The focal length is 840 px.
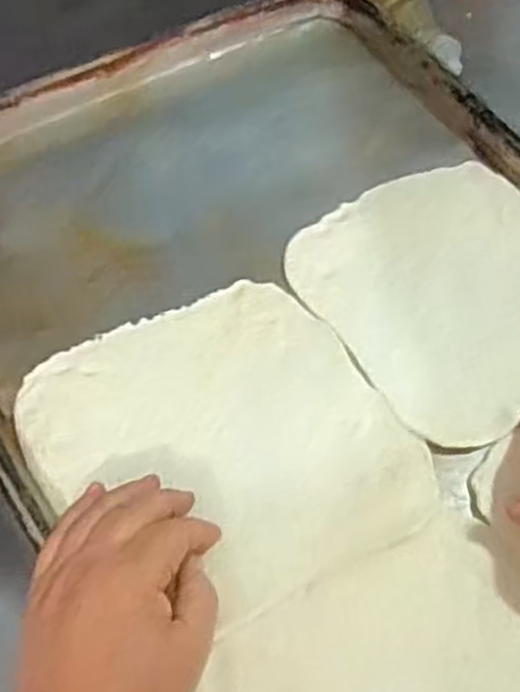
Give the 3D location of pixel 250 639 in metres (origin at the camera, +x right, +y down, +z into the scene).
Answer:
(-0.004, 0.151, 0.434)

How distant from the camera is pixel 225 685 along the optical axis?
0.420 m

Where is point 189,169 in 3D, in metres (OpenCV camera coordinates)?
(-0.048, -0.123, 0.600)

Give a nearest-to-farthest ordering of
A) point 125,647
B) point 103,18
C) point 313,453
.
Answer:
point 125,647 → point 313,453 → point 103,18

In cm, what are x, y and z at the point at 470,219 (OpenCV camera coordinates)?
(14.7, -8.8, 57.6)

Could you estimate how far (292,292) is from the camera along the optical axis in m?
0.541

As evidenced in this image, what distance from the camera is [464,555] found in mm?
444

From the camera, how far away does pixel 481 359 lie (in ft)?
1.696

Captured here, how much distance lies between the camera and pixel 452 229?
0.572 meters

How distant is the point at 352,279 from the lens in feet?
1.790

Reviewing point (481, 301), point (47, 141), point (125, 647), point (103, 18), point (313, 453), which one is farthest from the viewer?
point (103, 18)

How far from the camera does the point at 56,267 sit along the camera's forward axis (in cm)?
56.2

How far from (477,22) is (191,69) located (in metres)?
0.383

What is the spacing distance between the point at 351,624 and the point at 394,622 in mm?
23

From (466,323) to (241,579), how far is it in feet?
0.702

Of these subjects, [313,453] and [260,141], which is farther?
[260,141]

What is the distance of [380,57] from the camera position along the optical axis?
660mm

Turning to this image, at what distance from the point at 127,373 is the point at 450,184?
0.866ft

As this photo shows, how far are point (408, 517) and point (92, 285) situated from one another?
0.812ft

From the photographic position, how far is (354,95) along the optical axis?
0.636m

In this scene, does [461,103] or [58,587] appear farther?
[461,103]

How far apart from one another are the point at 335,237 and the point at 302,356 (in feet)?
0.311

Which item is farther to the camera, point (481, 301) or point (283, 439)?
point (481, 301)
